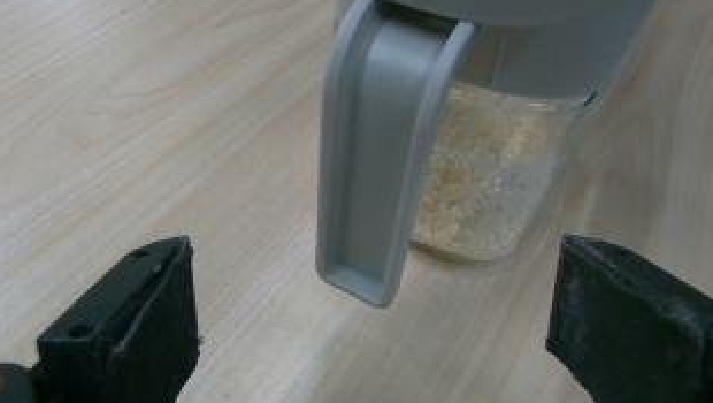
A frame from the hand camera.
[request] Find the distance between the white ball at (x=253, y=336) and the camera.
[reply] No white ball in view
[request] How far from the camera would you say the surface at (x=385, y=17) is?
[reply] ~9.4cm
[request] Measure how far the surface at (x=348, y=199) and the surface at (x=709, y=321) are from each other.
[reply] ~7.0cm
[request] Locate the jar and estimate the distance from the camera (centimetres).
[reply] (x=486, y=183), 14.1cm
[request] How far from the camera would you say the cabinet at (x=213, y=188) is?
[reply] Not in the image
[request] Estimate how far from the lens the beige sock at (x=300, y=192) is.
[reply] Not in this picture
